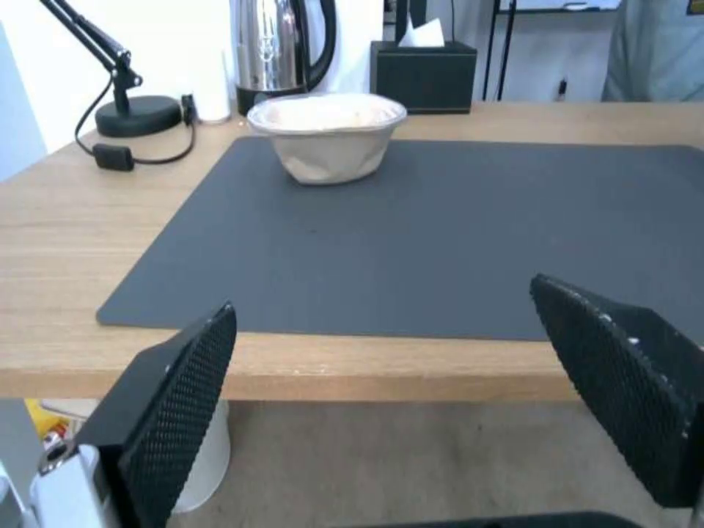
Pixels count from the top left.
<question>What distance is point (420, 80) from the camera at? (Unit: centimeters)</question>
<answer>70.0 cm.</answer>
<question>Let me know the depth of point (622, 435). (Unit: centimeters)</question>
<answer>8.3 cm.</answer>
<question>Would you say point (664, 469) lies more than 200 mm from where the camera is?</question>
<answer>No.</answer>
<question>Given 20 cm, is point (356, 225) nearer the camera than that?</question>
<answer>No.</answer>
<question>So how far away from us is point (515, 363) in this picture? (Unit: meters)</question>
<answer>0.243 m.</answer>
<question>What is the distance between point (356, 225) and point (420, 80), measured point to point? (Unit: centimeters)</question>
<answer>41.9 cm.</answer>
